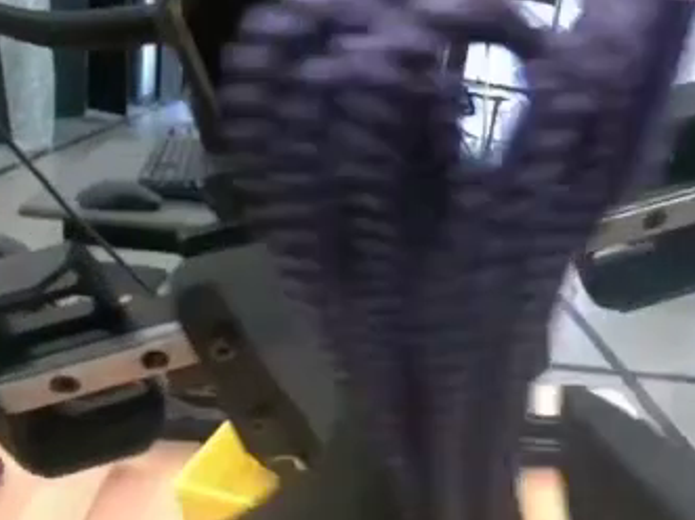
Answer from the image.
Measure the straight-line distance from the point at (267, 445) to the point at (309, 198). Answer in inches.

3.9

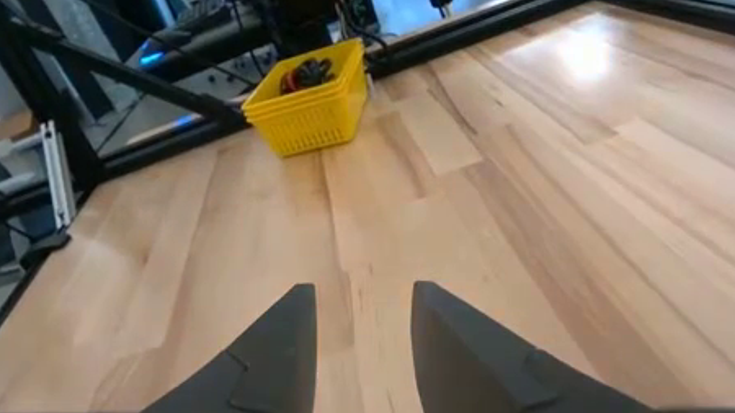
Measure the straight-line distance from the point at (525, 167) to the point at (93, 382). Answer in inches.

14.0

